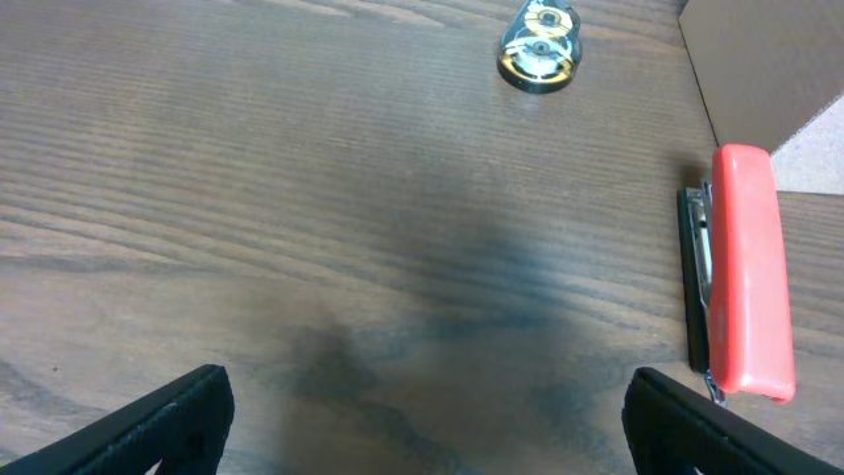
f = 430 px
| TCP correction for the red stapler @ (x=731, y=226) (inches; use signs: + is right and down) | 5, 0 |
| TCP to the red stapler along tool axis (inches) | 3 |
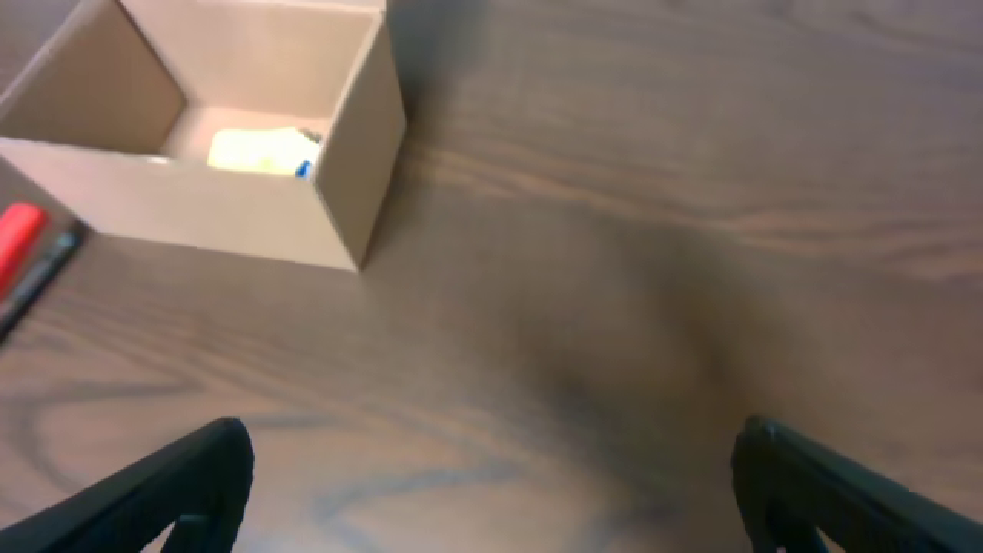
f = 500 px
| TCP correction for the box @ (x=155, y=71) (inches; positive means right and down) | -10, -2 |
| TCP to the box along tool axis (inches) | 13 |
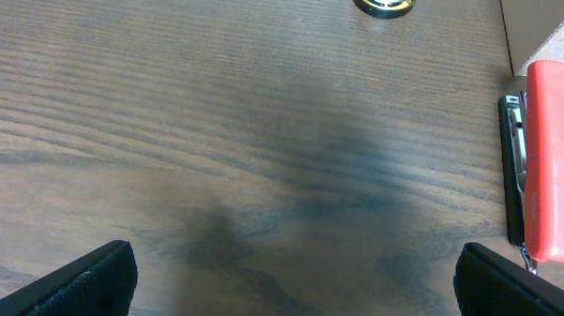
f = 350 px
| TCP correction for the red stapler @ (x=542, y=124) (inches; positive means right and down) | 5, 0 |
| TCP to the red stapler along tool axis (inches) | 3 |
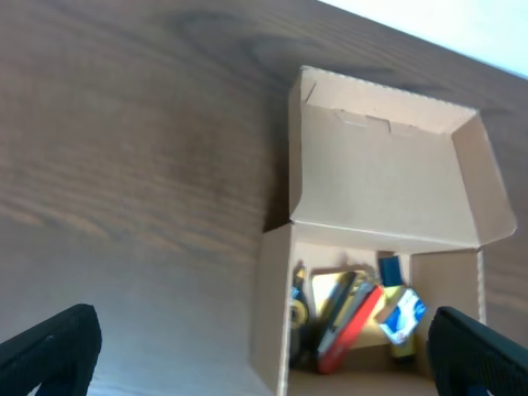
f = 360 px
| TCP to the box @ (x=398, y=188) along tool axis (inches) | 9 |
